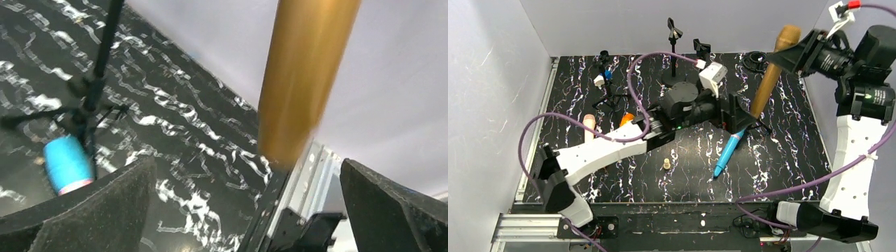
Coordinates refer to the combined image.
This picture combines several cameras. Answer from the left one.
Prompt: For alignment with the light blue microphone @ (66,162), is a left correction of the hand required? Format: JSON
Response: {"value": true}

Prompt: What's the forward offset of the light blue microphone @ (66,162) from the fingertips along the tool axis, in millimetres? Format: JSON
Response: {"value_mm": 127}

